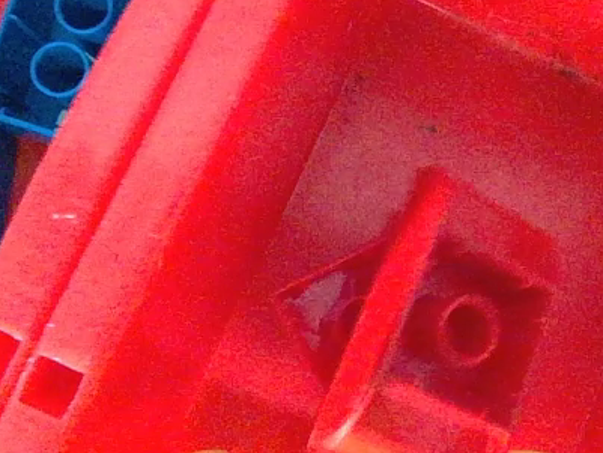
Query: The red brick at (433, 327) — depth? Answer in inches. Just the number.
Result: 4
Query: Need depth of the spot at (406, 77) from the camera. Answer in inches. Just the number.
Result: 6
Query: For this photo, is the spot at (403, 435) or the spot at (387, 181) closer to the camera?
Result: spot at (403, 435)
